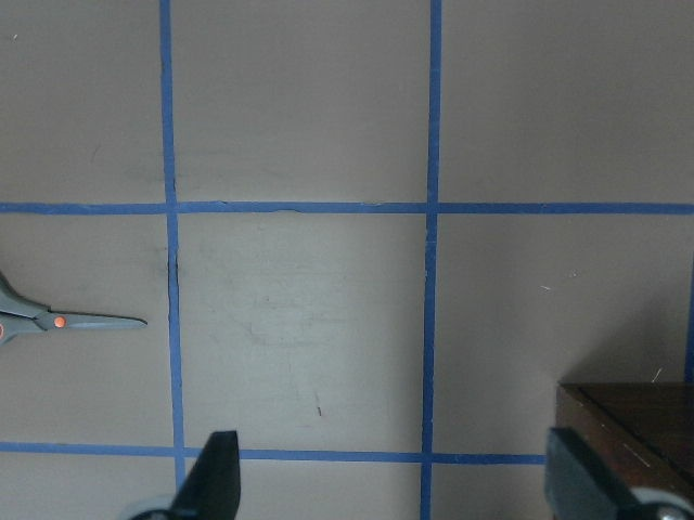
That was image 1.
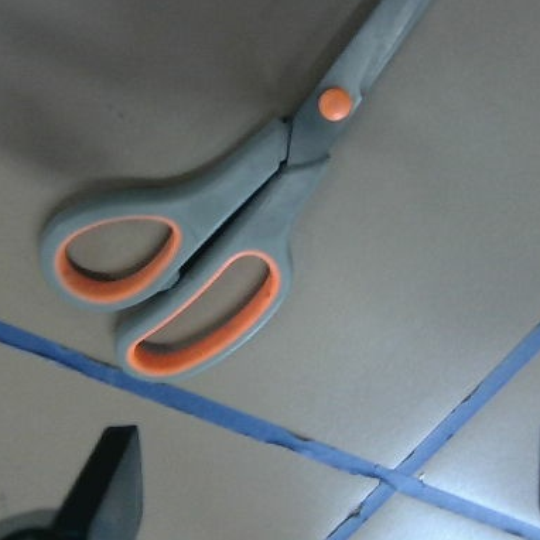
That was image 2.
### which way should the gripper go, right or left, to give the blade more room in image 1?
right

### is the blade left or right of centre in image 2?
right

